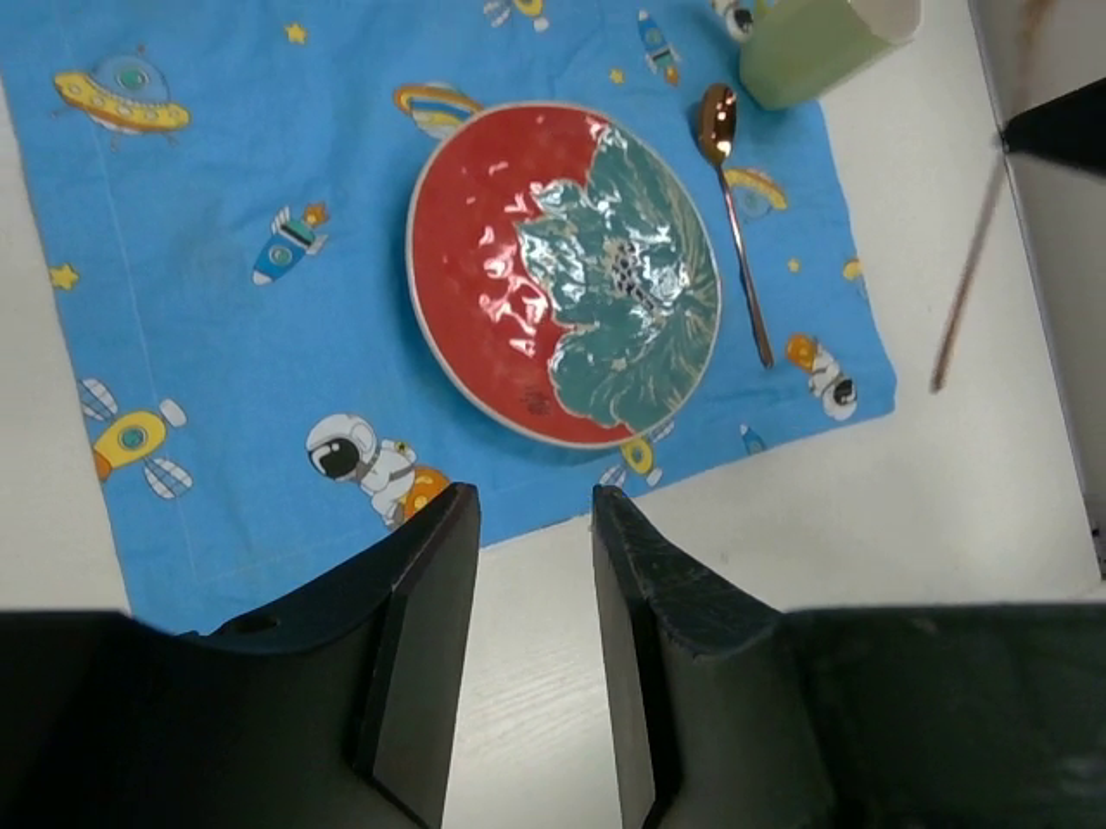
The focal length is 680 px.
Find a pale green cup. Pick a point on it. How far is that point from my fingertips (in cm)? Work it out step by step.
Where the fingertips would meet: pixel (531, 498), depth ~ 14.9 cm
Pale green cup: pixel (807, 44), depth ~ 46.1 cm
Forward = object depth - fingertip depth = 46.1 - 14.9 = 31.2 cm
Right of the fingertips ~ 17.8 cm
Down from the fingertips ~ -27.9 cm
Total distance = sqrt(forward**2 + right**2 + down**2) = sqrt(31.2**2 + 17.8**2 + (-27.9)**2) = 45.5 cm
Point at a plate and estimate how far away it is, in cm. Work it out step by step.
Position in the image: (565, 292)
Opposite edges: (480, 112), (640, 432)
Apparent size = sqrt((640 - 480)**2 + (432 - 112)**2) = 358 px
Actual size ~ 21.2 cm
Depth = focal length * actual size / apparent size = 680 * 21.2 / 358 = 40.3 cm
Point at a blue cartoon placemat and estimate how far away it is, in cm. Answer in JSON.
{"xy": [225, 154], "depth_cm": 34.7}
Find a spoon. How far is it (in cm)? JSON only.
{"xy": [719, 102], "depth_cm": 48.4}
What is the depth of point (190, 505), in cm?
32.4
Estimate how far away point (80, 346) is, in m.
0.310
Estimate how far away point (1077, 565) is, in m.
0.668
